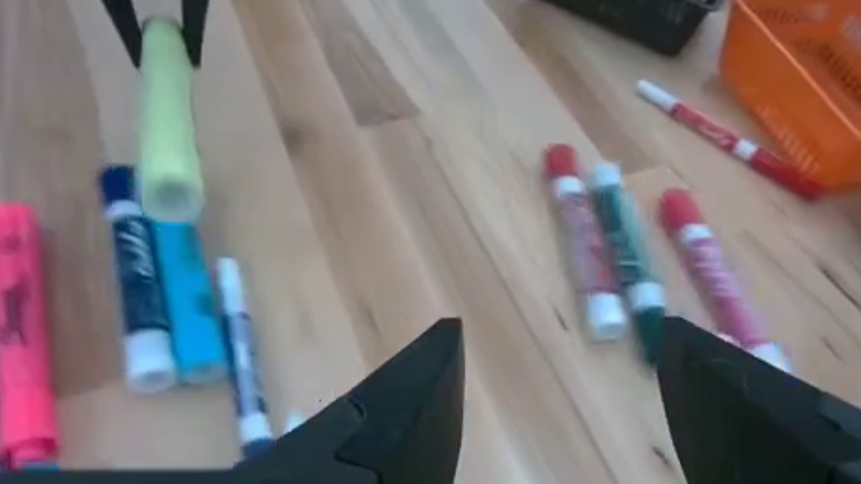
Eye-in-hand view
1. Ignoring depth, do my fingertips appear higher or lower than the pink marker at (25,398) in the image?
higher
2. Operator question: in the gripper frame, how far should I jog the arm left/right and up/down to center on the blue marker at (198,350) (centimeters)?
left by 13.3 centimeters and down by 7.4 centimeters
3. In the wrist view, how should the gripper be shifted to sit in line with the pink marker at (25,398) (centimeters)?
left by 18.7 centimeters and down by 8.0 centimeters
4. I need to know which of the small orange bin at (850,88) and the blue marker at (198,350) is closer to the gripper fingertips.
the blue marker
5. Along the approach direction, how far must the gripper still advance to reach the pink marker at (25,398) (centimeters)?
9.0 centimeters
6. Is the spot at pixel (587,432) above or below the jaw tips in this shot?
below
